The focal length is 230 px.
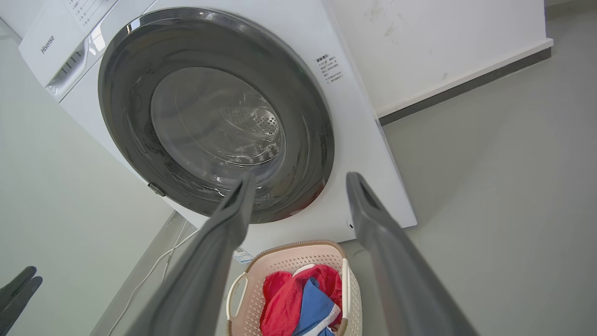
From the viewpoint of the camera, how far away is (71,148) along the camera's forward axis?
1060mm

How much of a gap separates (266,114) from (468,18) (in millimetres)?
836

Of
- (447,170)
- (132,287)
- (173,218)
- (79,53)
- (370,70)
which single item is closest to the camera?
(79,53)

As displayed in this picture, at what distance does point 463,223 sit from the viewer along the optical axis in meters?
0.568

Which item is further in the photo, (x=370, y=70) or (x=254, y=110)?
(x=370, y=70)

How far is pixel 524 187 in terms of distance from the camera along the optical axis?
54.9 cm

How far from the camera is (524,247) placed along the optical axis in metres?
0.464

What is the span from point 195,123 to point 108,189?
0.984m

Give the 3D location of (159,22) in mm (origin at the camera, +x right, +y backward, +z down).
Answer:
(-194, -325, -206)

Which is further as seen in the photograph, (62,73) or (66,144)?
(66,144)

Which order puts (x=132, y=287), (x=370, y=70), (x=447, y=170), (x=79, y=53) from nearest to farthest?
1. (x=79, y=53)
2. (x=447, y=170)
3. (x=370, y=70)
4. (x=132, y=287)

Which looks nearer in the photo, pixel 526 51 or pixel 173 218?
pixel 526 51

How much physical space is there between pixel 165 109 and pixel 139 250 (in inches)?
41.60

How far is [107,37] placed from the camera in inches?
15.95

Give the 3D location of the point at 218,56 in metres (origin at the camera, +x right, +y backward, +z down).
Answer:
(-0.122, -0.364, -0.174)

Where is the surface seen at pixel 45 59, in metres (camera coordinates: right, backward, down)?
(-0.523, -0.455, -0.223)

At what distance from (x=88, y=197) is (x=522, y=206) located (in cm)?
162.1

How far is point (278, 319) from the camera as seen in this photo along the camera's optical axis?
0.511 meters

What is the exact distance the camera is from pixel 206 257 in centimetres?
7.2

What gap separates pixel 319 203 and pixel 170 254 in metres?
1.053

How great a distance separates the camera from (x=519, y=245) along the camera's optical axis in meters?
0.472

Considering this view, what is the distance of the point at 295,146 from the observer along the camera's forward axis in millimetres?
451

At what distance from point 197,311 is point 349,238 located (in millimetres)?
652
